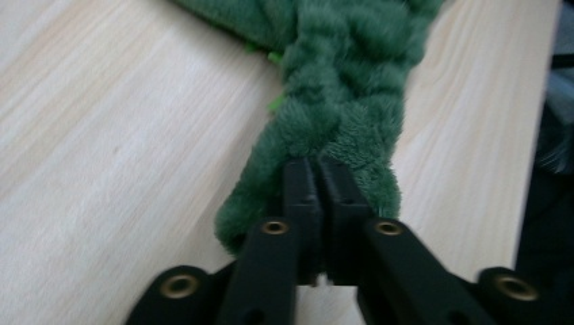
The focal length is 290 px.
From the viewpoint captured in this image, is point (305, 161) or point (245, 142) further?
point (245, 142)

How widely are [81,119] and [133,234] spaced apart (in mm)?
49

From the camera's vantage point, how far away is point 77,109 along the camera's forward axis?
11.1cm

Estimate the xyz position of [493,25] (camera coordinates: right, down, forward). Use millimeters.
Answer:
(129, -86, 182)

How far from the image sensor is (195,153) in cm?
11.7

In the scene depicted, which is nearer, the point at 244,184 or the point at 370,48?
the point at 244,184

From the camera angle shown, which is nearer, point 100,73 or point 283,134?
point 283,134

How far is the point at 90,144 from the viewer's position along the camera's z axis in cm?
10.9

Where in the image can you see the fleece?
(339, 88)

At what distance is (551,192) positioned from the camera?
244 millimetres

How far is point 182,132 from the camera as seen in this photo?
118mm

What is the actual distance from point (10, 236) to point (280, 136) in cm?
9.4

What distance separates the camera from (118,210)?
0.343 feet

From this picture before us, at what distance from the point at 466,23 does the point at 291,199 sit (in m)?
0.174

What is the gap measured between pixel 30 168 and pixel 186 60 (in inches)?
2.77

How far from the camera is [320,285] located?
0.113 metres

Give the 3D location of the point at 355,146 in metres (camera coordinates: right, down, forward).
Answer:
(0.023, -0.005, 0.100)

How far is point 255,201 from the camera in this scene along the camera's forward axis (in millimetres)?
94
